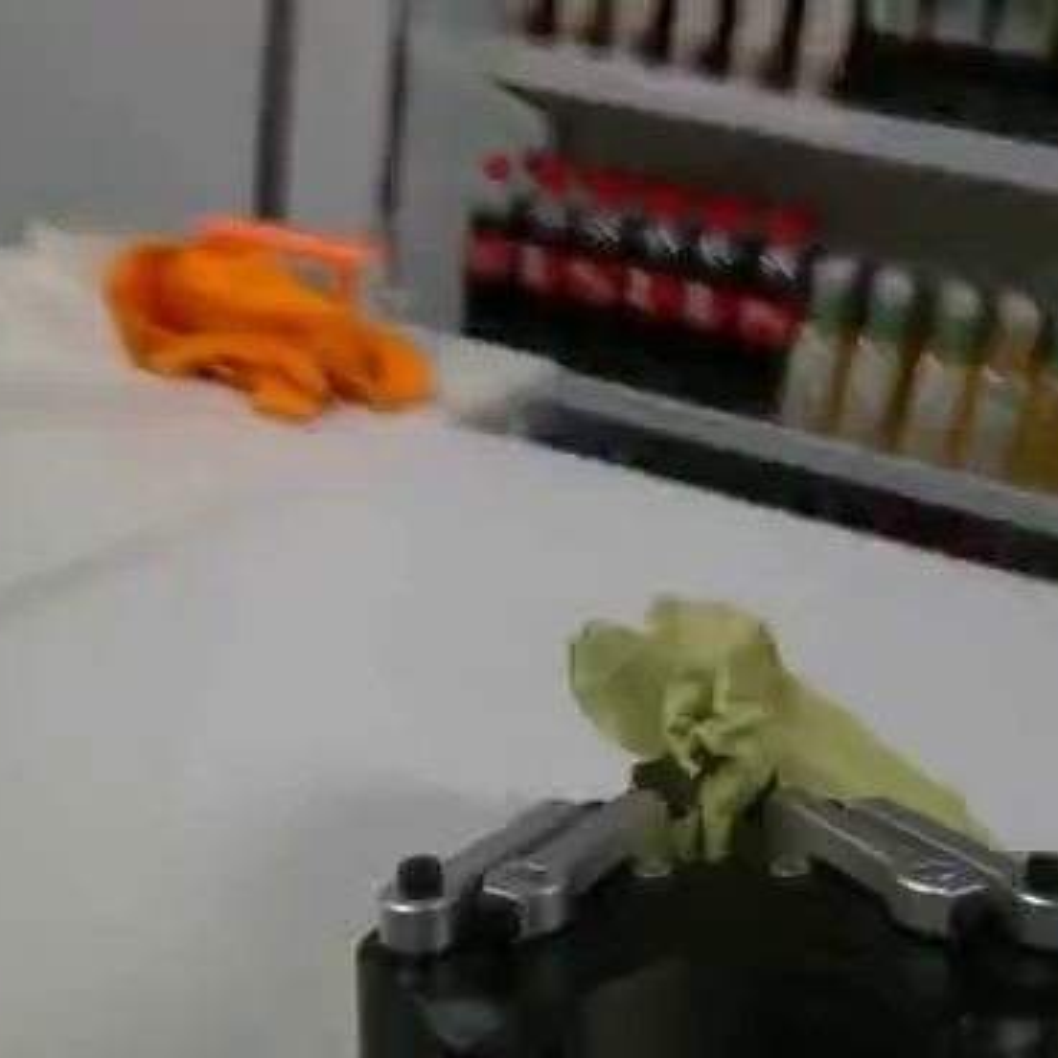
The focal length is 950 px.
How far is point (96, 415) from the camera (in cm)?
55.6
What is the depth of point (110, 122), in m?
1.874
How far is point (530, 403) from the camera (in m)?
0.859
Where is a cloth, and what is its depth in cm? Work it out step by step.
Pixel: (219, 317)
Edge pixels: (110, 272), (430, 392)
Size in pixels = √((430 − 110)² + (392 − 272)²) = 342 px
Physical size ≈ 24.3 cm
Depth = focal length × physical size / size in pixels = 950 × 24.3 / 342 = 67.5 cm
